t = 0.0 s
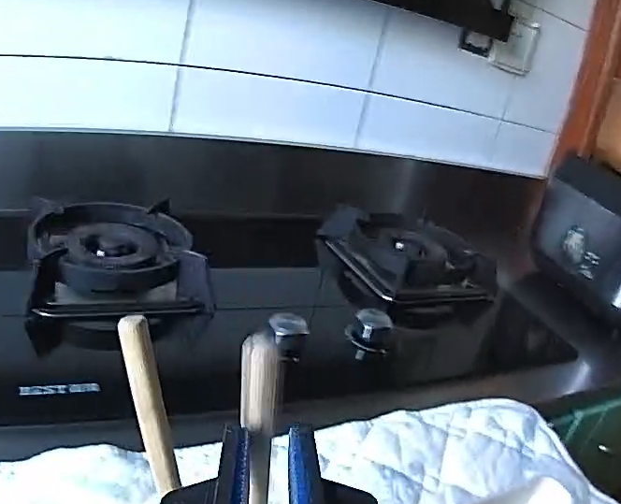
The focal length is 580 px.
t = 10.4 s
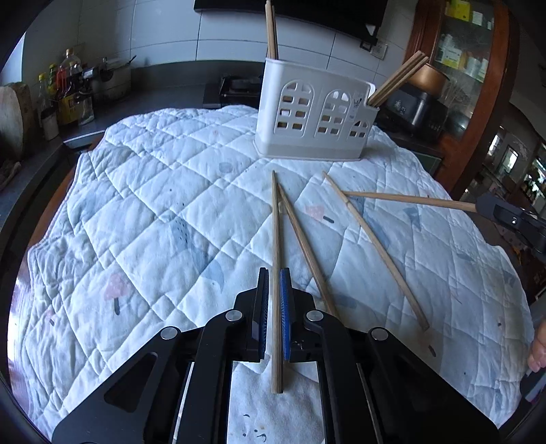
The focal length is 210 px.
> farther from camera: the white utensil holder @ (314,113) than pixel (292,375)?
Yes
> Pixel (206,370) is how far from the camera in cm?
5.0 cm
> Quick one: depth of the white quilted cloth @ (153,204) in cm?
20.1 cm
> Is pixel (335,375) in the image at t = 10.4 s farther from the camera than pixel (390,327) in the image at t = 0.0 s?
No
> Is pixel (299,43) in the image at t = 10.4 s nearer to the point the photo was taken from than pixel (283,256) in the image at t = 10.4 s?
No
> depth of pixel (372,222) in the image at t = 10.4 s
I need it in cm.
23.8 cm
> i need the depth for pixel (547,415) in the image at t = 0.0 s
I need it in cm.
65.0 cm
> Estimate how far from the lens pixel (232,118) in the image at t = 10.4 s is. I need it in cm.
40.2 cm
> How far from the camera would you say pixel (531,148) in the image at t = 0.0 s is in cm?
119.2 cm
